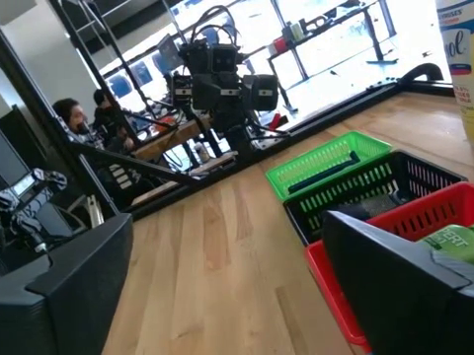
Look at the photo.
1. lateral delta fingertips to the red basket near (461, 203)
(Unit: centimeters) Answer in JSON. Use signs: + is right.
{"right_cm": 21.1}
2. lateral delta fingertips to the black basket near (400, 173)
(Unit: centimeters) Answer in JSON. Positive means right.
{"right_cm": 22.3}
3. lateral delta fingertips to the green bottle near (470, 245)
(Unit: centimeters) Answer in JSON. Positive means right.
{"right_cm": 18.9}
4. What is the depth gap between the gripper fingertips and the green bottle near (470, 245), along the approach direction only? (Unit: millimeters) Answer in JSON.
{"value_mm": 111}
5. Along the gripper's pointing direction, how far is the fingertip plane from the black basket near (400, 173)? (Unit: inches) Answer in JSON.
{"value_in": 10.5}
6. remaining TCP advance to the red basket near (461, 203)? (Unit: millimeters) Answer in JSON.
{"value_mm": 155}
